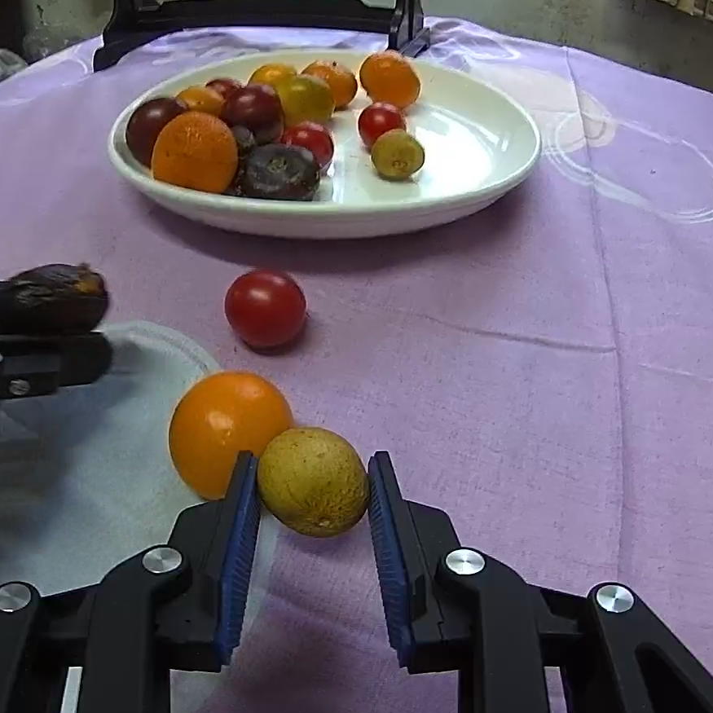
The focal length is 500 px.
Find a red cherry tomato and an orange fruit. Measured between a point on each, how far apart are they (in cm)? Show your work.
Red cherry tomato: pixel (264, 301), depth ≈ 17.6 cm
Orange fruit: pixel (232, 411), depth ≈ 13.7 cm
Offset in the image plane ≈ 3.4 cm
Depth offset = 17.6 − 13.7 = 3.9 cm
Total distance = √(offset in the image plane² + depth offset²) = √(3.4² + 3.9²) = 5.2 cm
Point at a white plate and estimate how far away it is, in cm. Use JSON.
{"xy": [481, 143], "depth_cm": 28.6}
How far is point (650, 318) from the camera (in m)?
0.19
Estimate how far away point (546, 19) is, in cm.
80.4
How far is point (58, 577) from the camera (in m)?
0.13
